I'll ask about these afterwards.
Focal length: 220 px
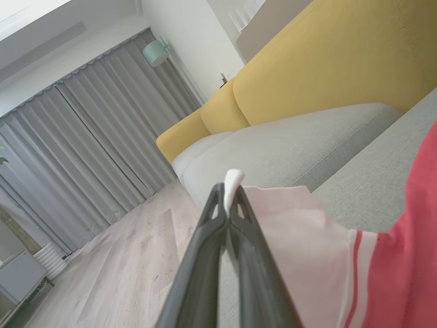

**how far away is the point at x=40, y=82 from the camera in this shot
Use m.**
2.99 m.

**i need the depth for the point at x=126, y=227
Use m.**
2.60 m.

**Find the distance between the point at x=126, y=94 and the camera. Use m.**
3.33 m.

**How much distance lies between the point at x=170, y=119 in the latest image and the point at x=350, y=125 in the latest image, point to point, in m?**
3.22 m.

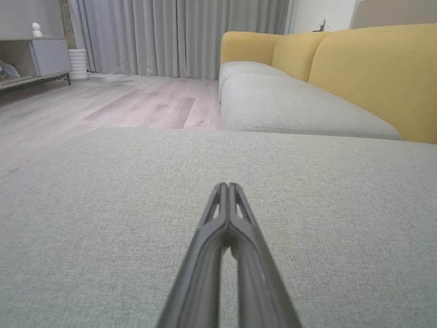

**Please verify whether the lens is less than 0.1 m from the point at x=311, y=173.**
No.

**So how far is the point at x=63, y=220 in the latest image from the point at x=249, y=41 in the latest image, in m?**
2.82 m.

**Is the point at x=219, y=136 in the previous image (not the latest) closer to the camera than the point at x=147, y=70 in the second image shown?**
Yes.

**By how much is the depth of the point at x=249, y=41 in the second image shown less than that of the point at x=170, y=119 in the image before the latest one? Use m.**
0.93 m.

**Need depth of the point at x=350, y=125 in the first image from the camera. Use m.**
0.52 m.

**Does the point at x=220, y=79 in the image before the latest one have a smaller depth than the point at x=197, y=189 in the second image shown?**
No.

